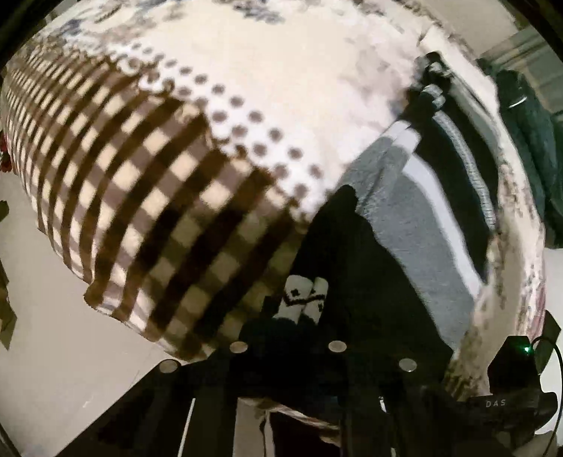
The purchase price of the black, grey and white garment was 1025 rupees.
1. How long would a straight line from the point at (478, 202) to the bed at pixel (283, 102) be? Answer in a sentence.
That's roughly 241 millimeters.
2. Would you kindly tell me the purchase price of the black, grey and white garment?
1025 rupees
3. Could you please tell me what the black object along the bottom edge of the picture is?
A robot or hand-held gripper
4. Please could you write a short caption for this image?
Gripper at a striped garment on a bed
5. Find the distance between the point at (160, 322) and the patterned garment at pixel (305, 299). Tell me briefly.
Close to 93 millimeters.
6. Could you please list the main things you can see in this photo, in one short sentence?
A black, grey and white garment, a patterned cover with a brown checked border, a pale floor and a black gripper.
